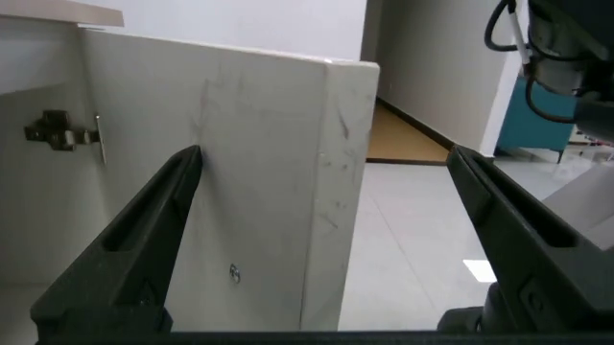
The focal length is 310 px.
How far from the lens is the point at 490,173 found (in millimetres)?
104

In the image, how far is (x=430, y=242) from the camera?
4.232 feet

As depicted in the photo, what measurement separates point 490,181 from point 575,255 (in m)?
0.032

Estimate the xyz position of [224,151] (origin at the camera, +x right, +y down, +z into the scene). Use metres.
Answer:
(-0.030, -0.009, 0.117)

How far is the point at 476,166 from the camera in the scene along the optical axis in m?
0.108

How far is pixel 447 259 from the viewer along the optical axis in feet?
3.951

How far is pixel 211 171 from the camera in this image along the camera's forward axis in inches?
4.89

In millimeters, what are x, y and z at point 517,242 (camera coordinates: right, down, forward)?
(56, 18, 83)

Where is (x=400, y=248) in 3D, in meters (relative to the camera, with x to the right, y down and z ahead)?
(0.371, 0.284, 1.225)

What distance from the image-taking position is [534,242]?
77 mm

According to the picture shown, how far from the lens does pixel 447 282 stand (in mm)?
1082

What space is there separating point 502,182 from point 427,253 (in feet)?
4.034

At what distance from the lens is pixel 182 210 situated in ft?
0.341

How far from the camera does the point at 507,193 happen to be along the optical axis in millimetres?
96
